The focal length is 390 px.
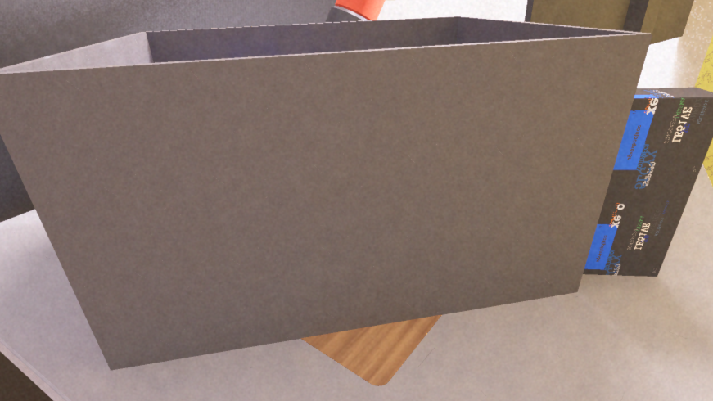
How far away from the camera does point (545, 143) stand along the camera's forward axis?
28.4 cm

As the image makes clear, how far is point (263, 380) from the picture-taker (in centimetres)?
29.0

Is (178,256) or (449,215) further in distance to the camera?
(449,215)

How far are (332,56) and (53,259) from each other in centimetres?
41.4

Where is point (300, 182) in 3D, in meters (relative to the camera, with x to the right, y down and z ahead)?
(-0.038, -0.012, 0.261)

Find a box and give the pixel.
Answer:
[652,179]

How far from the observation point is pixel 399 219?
0.290m

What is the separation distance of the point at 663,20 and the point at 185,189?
2.873ft

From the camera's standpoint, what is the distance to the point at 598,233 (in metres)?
0.363

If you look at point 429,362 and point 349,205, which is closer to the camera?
point 349,205

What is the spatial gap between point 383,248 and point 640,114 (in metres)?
0.228

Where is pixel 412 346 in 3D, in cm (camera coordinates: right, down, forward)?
(4.4, 11.6, 31.3)

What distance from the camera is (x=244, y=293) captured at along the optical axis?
0.962ft

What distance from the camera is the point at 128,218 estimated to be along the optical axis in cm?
25.0

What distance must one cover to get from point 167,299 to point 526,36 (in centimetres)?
39.2

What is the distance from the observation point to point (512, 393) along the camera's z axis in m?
0.275

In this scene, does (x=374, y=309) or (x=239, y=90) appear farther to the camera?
(x=374, y=309)

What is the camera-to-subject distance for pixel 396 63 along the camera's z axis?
23.8 cm
